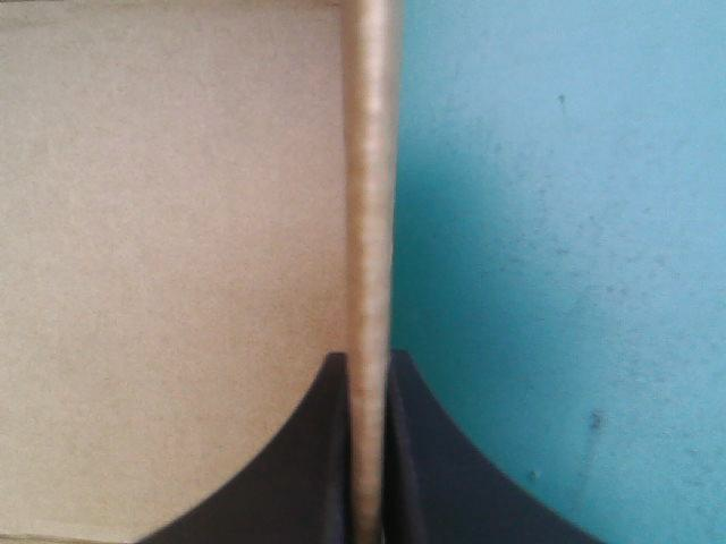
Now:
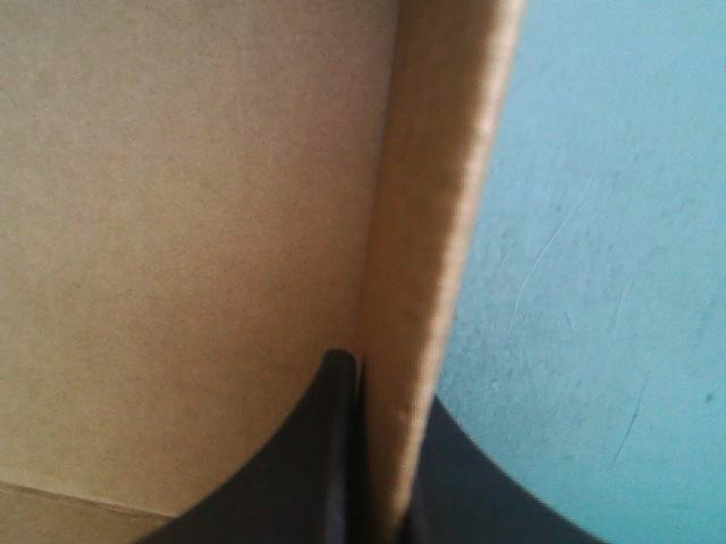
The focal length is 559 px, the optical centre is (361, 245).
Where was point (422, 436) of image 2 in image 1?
on the gripper
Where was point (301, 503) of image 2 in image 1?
on the gripper
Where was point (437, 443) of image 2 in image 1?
on the gripper
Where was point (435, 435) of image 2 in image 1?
on the gripper
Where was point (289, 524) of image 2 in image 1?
on the gripper
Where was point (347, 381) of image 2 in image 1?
on the gripper
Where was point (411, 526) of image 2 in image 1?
on the gripper
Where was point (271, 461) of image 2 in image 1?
on the gripper
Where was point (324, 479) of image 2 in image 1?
on the gripper
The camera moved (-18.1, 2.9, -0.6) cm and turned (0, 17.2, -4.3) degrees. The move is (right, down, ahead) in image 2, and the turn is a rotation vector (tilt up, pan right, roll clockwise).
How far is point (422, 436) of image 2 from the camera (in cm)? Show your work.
Same point in image 1: it moves with the camera, so can't triangulate
Depth by eye ≈ 8.3 cm
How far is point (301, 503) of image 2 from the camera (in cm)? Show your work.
Same point in image 1: it moves with the camera, so can't triangulate
Depth by eye ≈ 6.7 cm
